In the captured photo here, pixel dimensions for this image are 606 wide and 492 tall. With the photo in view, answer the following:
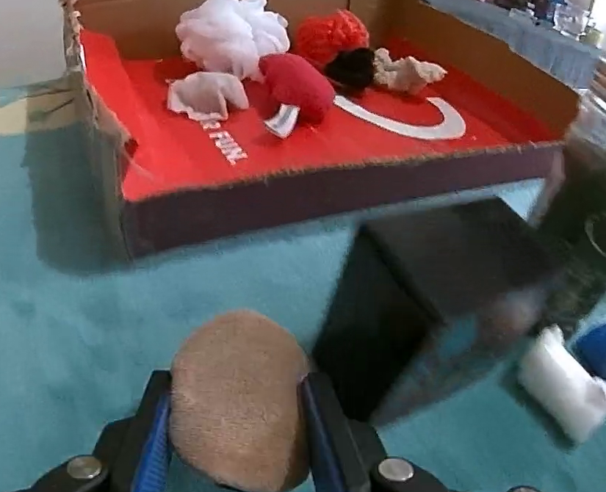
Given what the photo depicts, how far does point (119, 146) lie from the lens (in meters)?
0.148

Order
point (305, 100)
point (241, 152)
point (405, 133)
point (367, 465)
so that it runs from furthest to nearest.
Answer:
point (405, 133), point (305, 100), point (241, 152), point (367, 465)

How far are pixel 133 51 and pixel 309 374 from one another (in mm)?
351

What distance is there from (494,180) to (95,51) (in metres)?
0.301

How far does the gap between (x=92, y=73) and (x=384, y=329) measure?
0.810 feet

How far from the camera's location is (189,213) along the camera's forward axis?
178mm

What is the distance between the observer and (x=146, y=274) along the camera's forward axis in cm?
18.3

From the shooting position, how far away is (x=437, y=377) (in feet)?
0.437

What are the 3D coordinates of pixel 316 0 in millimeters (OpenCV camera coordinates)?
(21, -249, 410)

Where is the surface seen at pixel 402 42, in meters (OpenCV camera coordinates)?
(0.118, -0.229, 0.467)

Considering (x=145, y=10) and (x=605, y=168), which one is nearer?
(x=605, y=168)

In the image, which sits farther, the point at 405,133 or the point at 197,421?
the point at 405,133

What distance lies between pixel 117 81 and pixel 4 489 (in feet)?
0.822

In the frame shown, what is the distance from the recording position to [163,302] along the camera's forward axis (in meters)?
0.172

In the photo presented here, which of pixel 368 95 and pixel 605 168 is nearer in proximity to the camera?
pixel 605 168

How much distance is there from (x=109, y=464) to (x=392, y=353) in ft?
0.256

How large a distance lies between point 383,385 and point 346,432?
1.49 inches

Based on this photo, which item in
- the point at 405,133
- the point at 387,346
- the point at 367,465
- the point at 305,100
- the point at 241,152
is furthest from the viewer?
the point at 405,133

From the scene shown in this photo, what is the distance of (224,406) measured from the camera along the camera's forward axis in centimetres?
10.0

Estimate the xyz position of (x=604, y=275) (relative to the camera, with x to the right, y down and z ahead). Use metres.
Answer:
(0.136, 0.011, 0.169)

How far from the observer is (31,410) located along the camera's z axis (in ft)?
0.410

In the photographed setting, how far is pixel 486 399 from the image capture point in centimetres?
16.6

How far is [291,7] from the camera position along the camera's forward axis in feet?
1.325
